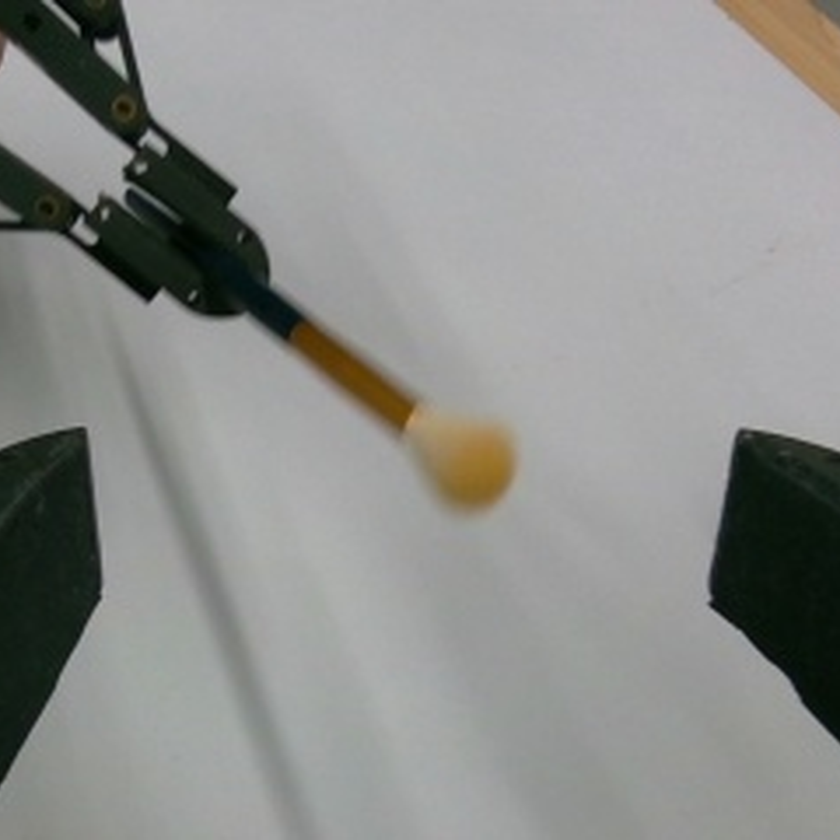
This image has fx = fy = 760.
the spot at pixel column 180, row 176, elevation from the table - 109 millimeters
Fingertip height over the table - 125 millimeters
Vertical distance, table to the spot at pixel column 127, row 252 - 98 millimeters
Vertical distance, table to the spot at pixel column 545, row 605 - 0 millimeters
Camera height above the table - 223 millimeters
